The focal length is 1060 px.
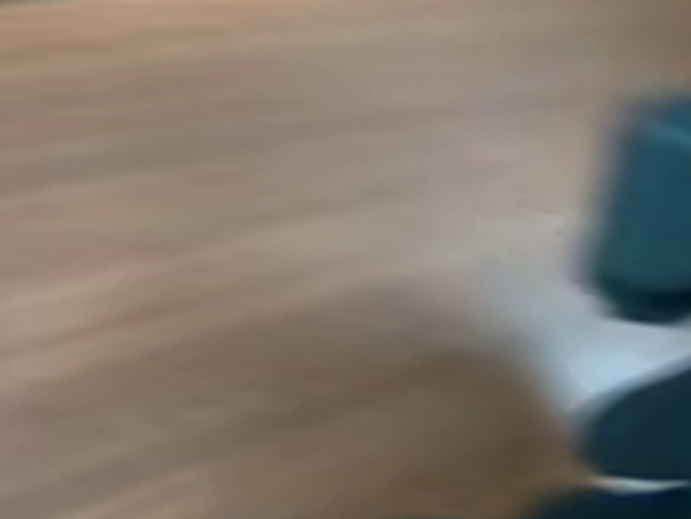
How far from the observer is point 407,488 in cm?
47.7

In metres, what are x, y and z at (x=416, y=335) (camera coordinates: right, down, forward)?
(0.036, 0.036, 0.505)

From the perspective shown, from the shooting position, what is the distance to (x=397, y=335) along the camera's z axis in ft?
1.648

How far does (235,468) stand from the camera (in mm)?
458

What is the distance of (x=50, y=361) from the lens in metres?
0.451

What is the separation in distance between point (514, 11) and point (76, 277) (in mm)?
292

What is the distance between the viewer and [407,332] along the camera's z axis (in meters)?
0.504

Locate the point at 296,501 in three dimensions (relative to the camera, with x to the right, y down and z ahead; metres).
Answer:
(-0.019, 0.103, 0.460)

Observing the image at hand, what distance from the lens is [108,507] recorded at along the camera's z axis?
438 mm

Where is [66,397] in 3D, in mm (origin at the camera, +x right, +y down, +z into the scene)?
(-112, 56, 448)

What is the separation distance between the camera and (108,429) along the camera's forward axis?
0.449 metres

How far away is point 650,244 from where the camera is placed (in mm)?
302

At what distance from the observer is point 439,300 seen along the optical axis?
51.6 cm

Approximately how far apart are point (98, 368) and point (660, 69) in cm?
37.0

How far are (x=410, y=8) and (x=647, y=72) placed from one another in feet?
0.500

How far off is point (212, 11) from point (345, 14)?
7.1cm
